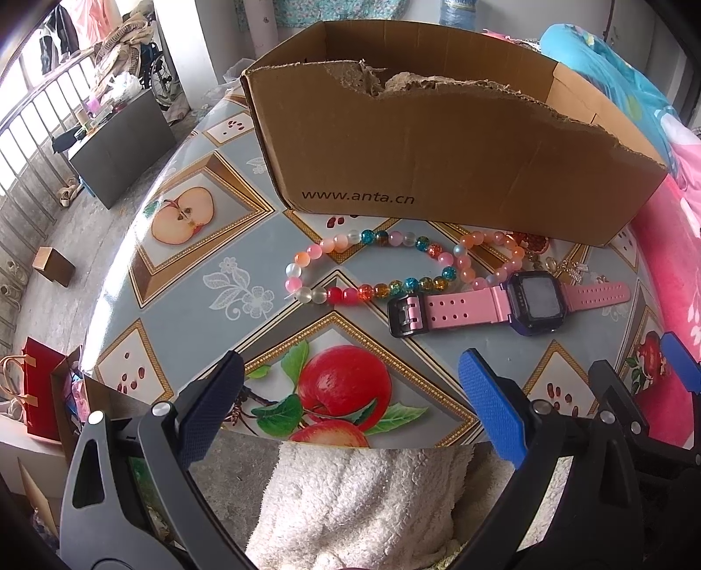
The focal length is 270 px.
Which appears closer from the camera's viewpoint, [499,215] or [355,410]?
[355,410]

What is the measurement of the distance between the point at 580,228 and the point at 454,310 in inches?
5.92

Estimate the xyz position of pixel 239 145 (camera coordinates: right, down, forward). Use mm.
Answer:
(-124, -147, 250)

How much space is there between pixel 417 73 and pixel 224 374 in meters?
0.359

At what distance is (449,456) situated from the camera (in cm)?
12.4

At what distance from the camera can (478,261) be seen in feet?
0.574

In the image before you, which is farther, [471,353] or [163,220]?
[163,220]

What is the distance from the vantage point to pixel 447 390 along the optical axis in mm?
136

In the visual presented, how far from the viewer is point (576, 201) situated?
14.8 cm

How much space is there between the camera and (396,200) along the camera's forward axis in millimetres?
178

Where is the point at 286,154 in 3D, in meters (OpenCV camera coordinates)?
(-0.040, -0.075, 0.147)

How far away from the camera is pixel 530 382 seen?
13.3cm

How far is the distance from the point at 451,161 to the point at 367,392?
0.142 m

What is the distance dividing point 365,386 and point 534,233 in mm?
178

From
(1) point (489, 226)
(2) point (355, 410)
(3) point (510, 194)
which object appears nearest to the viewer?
(2) point (355, 410)

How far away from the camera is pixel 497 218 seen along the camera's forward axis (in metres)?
0.179

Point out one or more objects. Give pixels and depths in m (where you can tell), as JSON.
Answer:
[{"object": "dark cabinet", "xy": [114, 153]}, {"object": "orange-pink bead bracelet", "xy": [486, 254]}, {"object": "fruit-print table", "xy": [210, 271], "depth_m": 0.177}, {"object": "torn-edged open cardboard box", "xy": [437, 167], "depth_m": 0.149}, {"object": "pink-strapped watch", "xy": [517, 302], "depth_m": 0.144}, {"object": "multicoloured bead bracelet", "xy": [367, 267]}]

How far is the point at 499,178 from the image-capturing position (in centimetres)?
14.8
